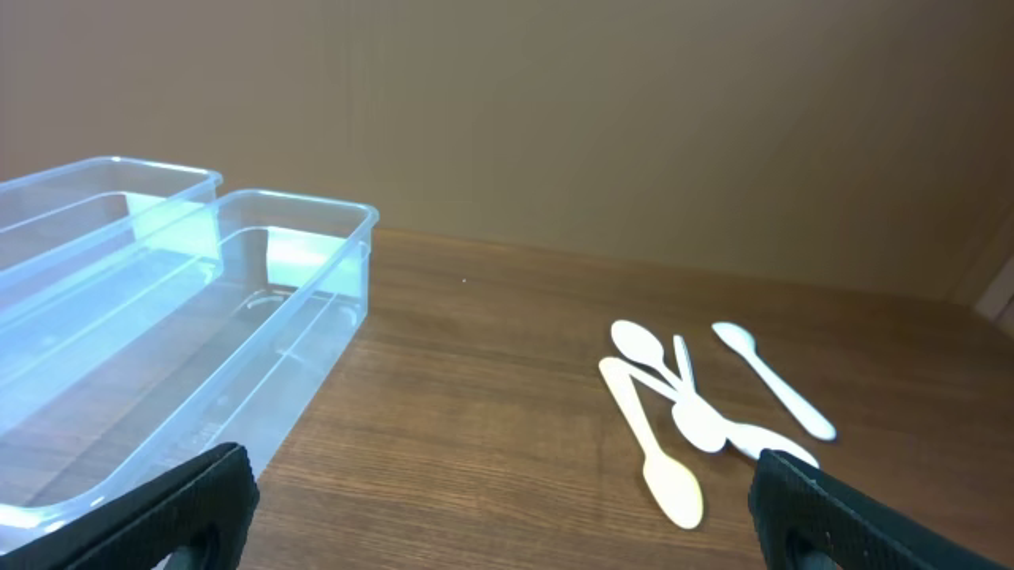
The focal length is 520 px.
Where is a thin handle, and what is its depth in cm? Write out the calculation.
Pixel: (811, 418)
Endpoints: (746, 354), (831, 440)
Size in the image = √((831 − 746)² + (440 − 354)²) = 121 px
True size ≈ 9.9 cm
Depth = focal length × true size ÷ size in the image = 520 × 9.9 ÷ 121 = 42.5 cm
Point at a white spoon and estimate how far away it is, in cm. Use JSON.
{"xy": [734, 334], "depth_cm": 49.3}
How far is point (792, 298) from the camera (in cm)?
58.4
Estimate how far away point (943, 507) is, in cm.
33.7
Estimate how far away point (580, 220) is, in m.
0.613
